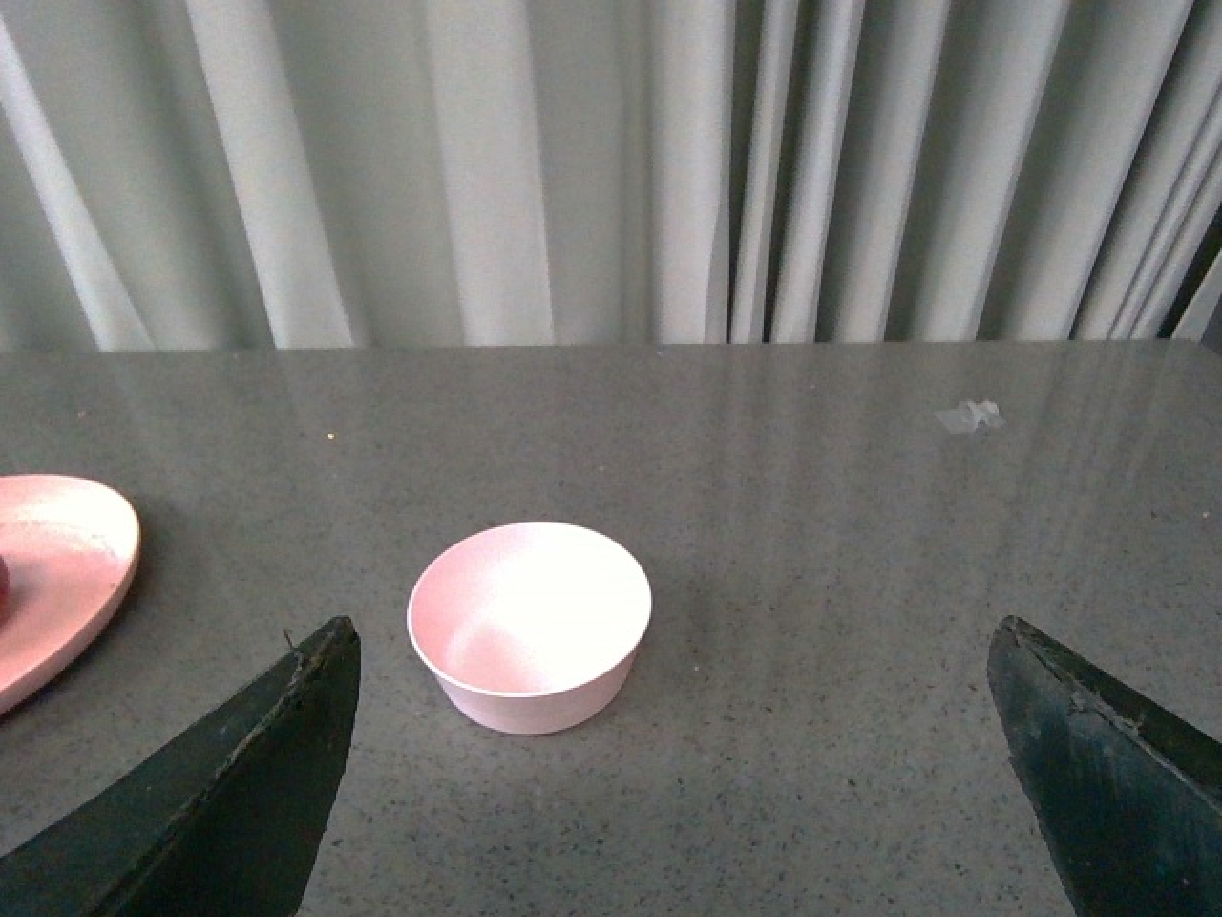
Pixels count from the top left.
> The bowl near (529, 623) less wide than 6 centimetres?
No.
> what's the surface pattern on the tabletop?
dark grey with fine speckles
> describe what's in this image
A pink bowl sits on a speckled grey table between two dark gripper fingers, with part of a pink plate holding a dark red object at the left edge and light grey curtains behind.
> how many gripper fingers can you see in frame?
Two gripper fingers are visible, one on each side at the bottom.
